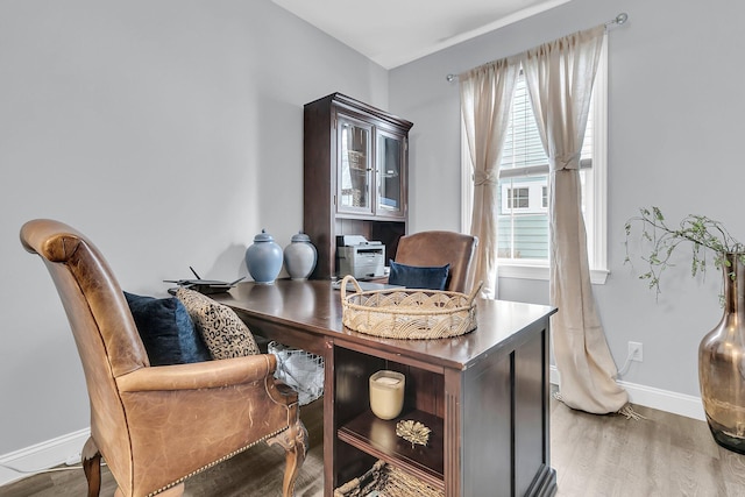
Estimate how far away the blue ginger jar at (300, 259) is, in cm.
255.1
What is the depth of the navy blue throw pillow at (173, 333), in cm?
116.5
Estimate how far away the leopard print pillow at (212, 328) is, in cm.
129.8
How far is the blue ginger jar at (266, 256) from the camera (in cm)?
231.6
